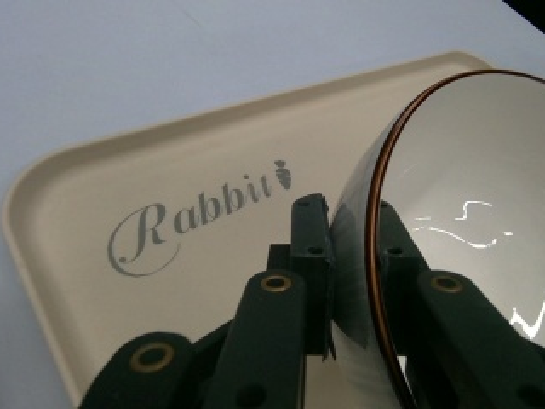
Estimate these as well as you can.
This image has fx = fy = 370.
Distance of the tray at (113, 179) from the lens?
Its depth is about 0.181 meters.
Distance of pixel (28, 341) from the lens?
Its depth is about 0.139 meters.
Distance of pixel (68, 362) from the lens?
Its depth is about 0.133 meters.
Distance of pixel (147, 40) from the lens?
Its depth is about 0.245 meters.
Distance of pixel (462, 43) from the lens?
Its depth is about 0.362 meters.
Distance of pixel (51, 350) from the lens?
Its depth is about 0.131 meters.
